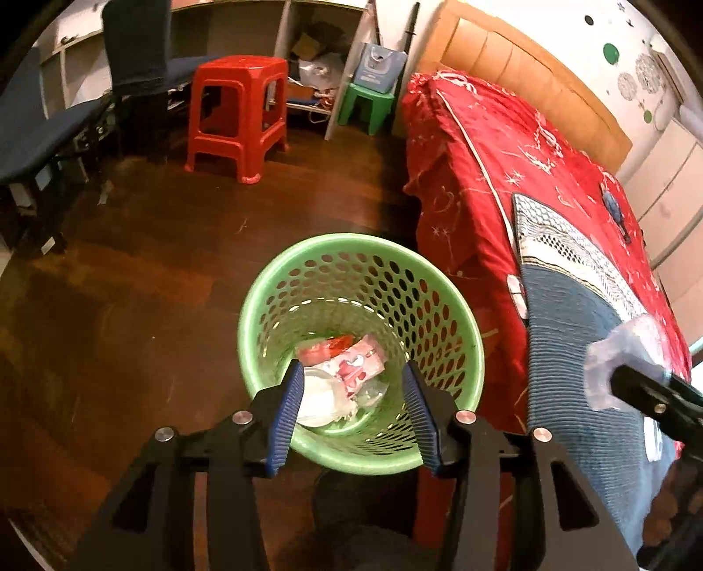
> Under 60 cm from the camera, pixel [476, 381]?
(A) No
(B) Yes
B
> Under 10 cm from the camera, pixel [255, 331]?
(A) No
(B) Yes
A
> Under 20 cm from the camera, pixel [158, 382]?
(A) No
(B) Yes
A
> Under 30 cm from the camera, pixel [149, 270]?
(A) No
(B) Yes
A
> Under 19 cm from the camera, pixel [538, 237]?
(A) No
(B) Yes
A
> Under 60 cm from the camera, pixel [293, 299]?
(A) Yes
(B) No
A
